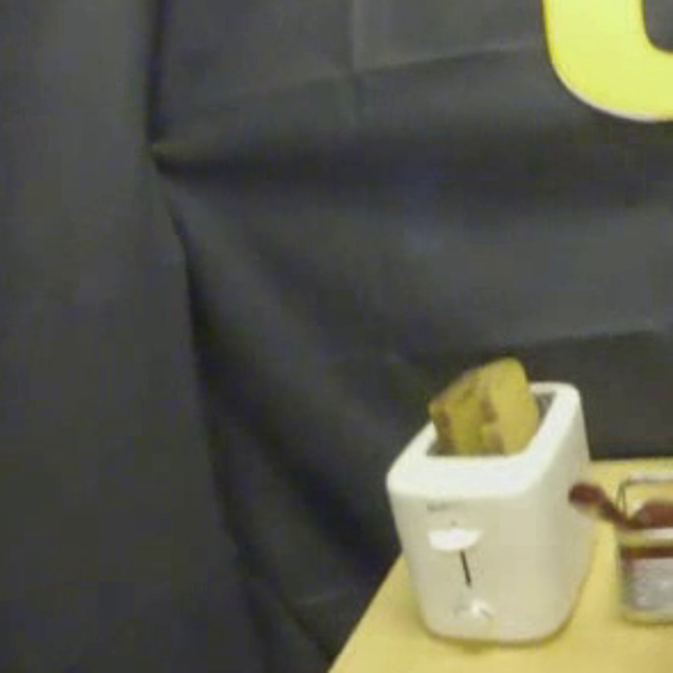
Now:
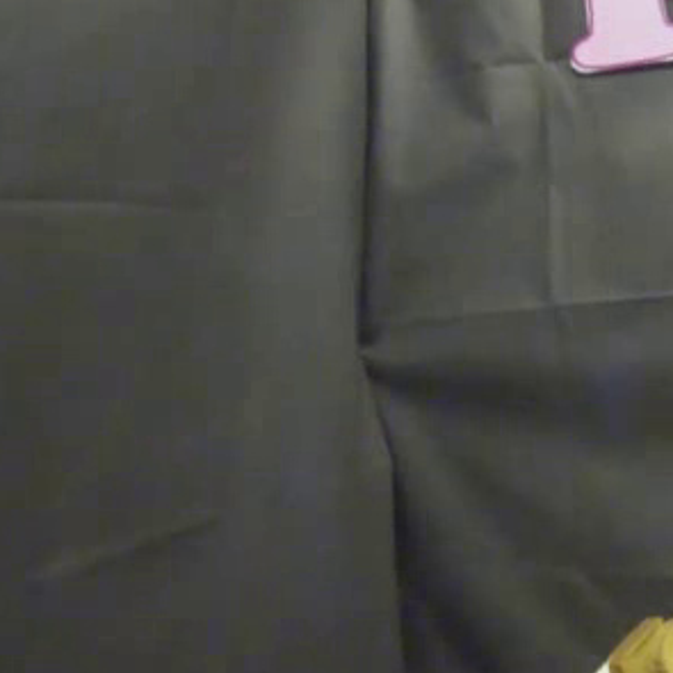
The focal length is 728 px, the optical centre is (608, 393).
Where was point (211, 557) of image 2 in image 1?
[3, 370]
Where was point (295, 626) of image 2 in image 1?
[99, 446]
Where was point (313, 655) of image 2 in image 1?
[122, 480]
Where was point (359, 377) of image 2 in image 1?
[149, 173]
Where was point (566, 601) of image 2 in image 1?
[381, 379]
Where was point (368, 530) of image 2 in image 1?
[166, 338]
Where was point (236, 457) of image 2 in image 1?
[23, 258]
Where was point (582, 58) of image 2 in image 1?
out of view
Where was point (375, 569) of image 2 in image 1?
[177, 381]
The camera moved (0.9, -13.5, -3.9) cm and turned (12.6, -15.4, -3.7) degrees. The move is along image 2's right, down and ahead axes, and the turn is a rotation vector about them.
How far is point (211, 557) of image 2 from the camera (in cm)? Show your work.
Same point in image 1: (3, 370)
Lens distortion: too large to triangulate
Estimated depth ≈ 71.8 cm
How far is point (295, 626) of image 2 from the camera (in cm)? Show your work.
Same point in image 1: (99, 446)
Lens distortion: too large to triangulate
Estimated depth ≈ 81.6 cm
